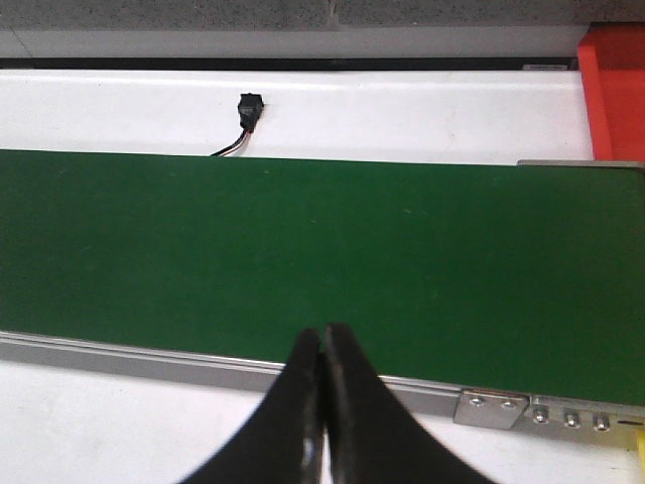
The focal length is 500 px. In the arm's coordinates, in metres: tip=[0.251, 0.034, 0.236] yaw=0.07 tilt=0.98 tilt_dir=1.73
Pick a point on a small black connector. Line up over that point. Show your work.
Small black connector: pixel (249, 108)
Going straight down, the gripper lands at: (376, 479)
Error right in the picture ≈ -0.099 m
Error up in the picture ≈ 0.330 m
Picture right, in the arm's axes = (cos(yaw), sin(yaw)) = (cos(0.07), sin(0.07)) = (0.998, 0.070)
Picture up, in the arm's axes = (-sin(yaw), cos(yaw)) = (-0.070, 0.998)
Move = error right × picture right + error up × picture up = -0.099 × (0.998, 0.070) + 0.330 × (-0.070, 0.998) = (-0.122, 0.322) m
Target = tip + move = (0.251, 0.034) + (-0.122, 0.322) = (0.129, 0.356) m
Distance to move = √((-0.122)² + 0.322²) = 0.344 m
Lined up to begin with (within 0.02 m)? 0.344 ≥ 0.02, so no
